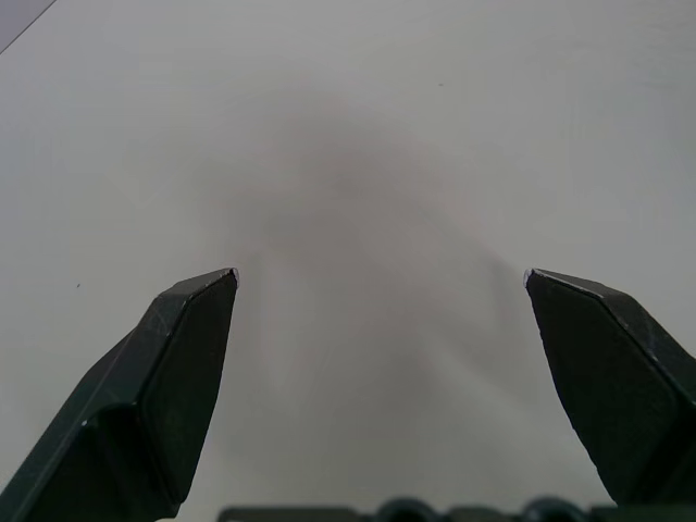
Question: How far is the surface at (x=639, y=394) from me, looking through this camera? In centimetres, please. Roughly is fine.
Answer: Approximately 6 cm.

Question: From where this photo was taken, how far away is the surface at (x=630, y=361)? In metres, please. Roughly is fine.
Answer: Its depth is about 0.07 m.

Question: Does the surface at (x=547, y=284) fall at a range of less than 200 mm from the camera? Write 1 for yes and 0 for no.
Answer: 1

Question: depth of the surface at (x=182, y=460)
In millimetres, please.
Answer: The surface at (x=182, y=460) sits about 68 mm away.

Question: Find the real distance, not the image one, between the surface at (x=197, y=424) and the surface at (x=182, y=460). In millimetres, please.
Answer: Straight line: 7 mm.

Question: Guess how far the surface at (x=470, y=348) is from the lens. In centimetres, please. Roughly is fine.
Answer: The camera is 12 cm from the surface at (x=470, y=348).

